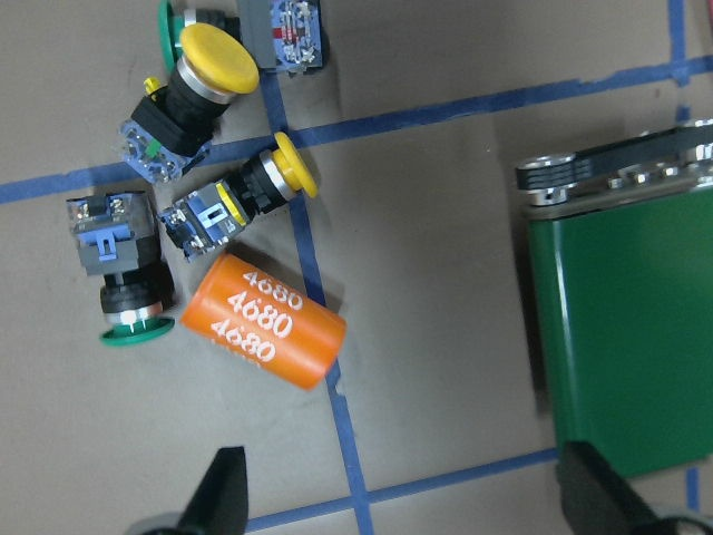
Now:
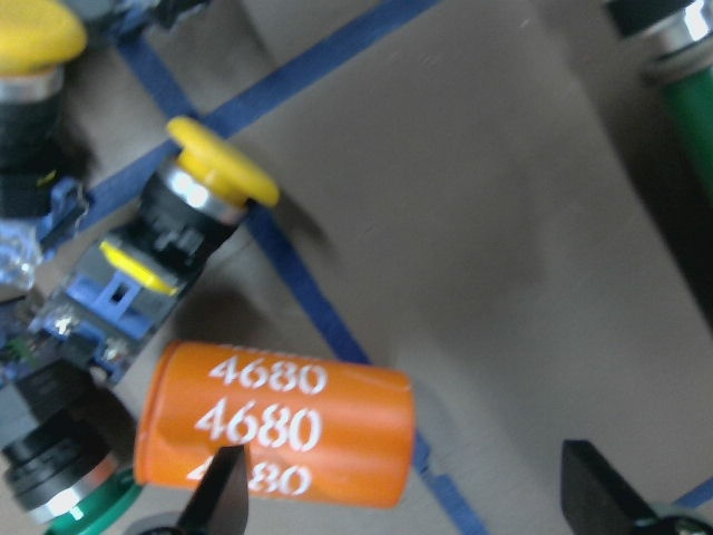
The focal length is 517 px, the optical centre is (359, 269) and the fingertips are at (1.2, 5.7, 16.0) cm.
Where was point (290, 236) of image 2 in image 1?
[310, 219]
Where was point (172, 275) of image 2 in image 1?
[247, 216]
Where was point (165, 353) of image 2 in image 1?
[220, 257]
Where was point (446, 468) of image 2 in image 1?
[345, 391]
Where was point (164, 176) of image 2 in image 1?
[262, 160]
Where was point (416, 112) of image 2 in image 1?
[407, 175]
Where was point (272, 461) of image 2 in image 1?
[258, 335]
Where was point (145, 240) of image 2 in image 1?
[237, 190]
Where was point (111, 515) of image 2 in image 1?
[149, 335]
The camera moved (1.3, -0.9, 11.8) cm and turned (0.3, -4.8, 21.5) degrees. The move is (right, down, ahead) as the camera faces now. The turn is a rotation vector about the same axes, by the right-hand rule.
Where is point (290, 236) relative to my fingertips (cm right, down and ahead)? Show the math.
Match in image 1: (310, 219)
Lens distortion: small
Without the rotation = (310, 219) rotated by (-0.3, 4.8, -21.5) degrees = (338, 235)
Parallax in x = 338 − 290 = 48 px
Pixels from centre = 338 − 359 = -21 px
Depth = (focal length × move right − pixels from centre × move ahead) ÷ parallax = (517 × 1.3 − (-21) × 11.8) ÷ 48 = (672.1 − (-247.8)) ÷ 48 = 919.9 ÷ 48 = 19.2 cm
Right of the camera = (x − centre x) × depth ÷ focal length = (290 − 359) × 19.2 ÷ 517 = -2.6 cm
Down from the camera = (y − centre y) × depth ÷ focal length = (236 − 269) × 19.2 ÷ 517 = -1.2 cm
From the fingertips = (right, down, depth) − fingertips = (-2.6, -1.2, 19.2) − (1.2, 5.7, 16.0) = (-3.8, -6.9, 3.2) cm
Between the fingers? no
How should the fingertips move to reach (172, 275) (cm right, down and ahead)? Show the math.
Match in image 1: (247, 216)
Lens distortion: small
Without the rotation = (247, 216) rotated by (-0.3, 4.8, -21.5) degrees = (280, 256)
Parallax in x = 280 − 172 = 108 px
Pixels from centre = 280 − 359 = -79 px
Depth = (focal length × move right − pixels from centre × move ahead) ÷ parallax = (517 × 1.3 − (-79) × 11.8) ÷ 108 = (672.1 − (-932.2)) ÷ 108 = 1604.3 ÷ 108 = 14.9 cm
Right of the camera = (x − centre x) × depth ÷ focal length = (172 − 359) × 14.9 ÷ 517 = -5.4 cm
Down from the camera = (y − centre y) × depth ÷ focal length = (275 − 269) × 14.9 ÷ 517 = 0.2 cm
From the fingertips = (right, down, depth) − fingertips = (-5.4, 0.2, 14.9) − (1.2, 5.7, 16.0) = (-6.6, -5.5, -1.1) cm
Between the fingers? no
